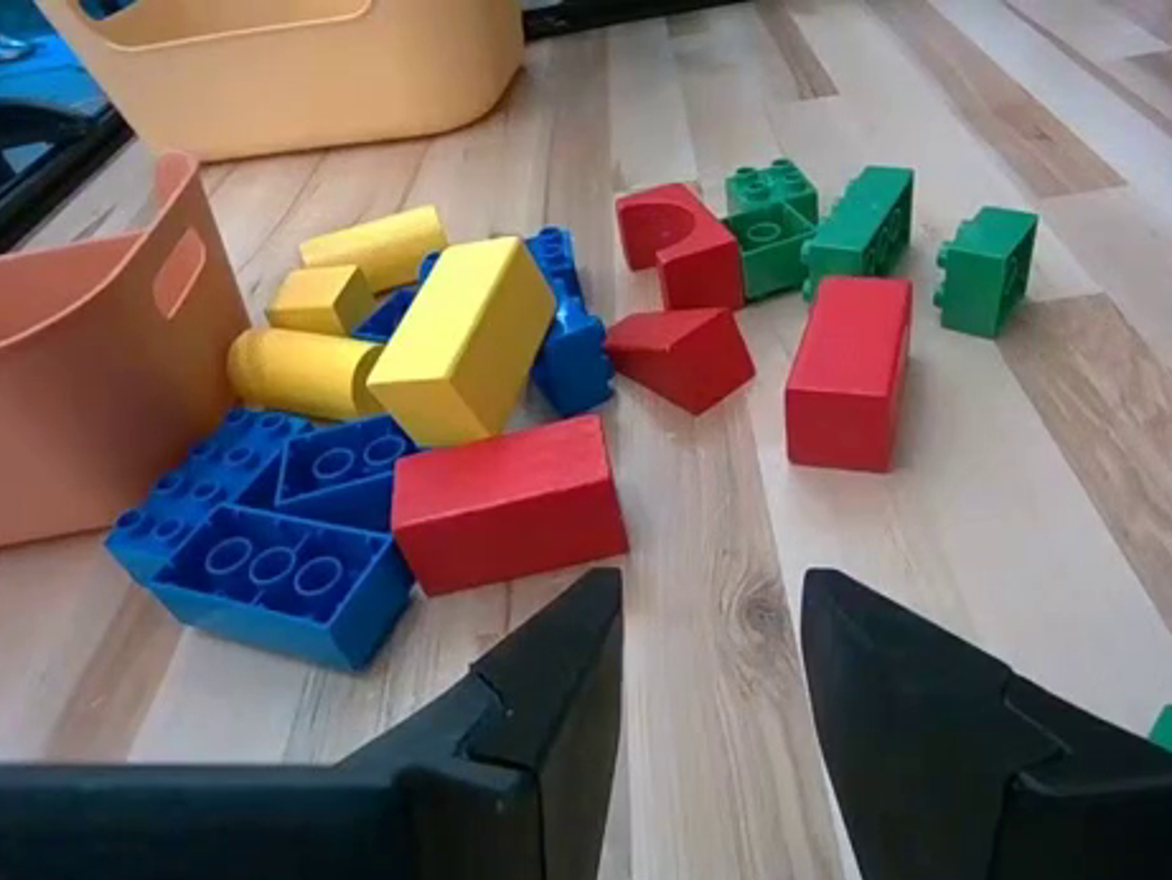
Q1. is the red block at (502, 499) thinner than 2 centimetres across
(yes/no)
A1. No.

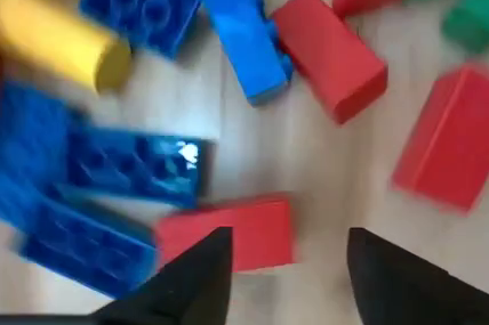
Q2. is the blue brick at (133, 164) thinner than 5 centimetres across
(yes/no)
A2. Yes.

